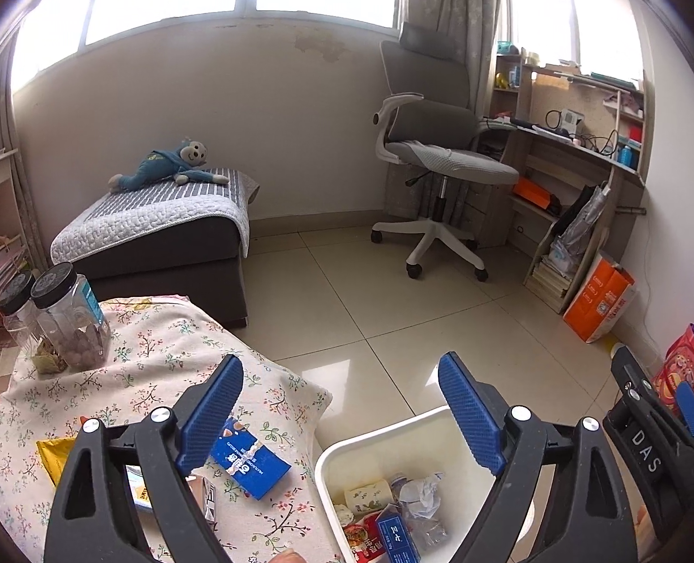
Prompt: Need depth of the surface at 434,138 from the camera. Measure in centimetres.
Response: 106.7 cm

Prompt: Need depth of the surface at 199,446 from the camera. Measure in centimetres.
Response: 6.7 cm

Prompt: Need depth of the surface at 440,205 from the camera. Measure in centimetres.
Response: 115.3 cm

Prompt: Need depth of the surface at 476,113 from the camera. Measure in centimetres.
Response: 108.5 cm

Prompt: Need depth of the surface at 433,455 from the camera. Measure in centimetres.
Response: 36.2 cm

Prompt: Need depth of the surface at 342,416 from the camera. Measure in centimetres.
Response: 57.3 cm

